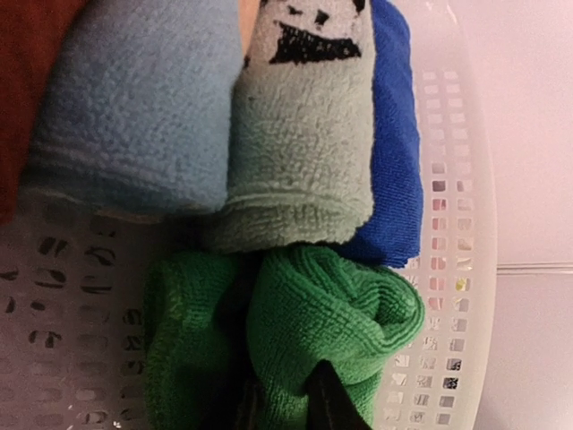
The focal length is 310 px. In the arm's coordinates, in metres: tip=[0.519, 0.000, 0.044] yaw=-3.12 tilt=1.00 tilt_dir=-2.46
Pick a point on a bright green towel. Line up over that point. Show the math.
Bright green towel: pixel (320, 306)
Spot straight below the gripper: (284, 365)
Gap right in the picture ≈ -0.016 m (measured parallel to the ground, though from here the point appears right of the landing spot)
Gap up in the picture ≈ 0.026 m
Picture right, in the arm's axes = (cos(yaw), sin(yaw)) = (cos(-3.12), sin(-3.12)) = (-1.000, -0.022)
Picture up, in the arm's axes = (-sin(yaw), cos(yaw)) = (0.022, -1.000)
Move = gap right * picture right + gap up * picture up = -0.016 * (-1.000, -0.022) + 0.026 * (0.022, -1.000) = (0.017, -0.026) m
New position = tip + move = (0.519, 0.000) + (0.017, -0.026) = (0.536, -0.026) m
Length of the move = sqrt(0.017^2 + (-0.026)^2) = 0.031 m
Lined up before the move (within 0.02 m)? 0.031 >= 0.02, so no
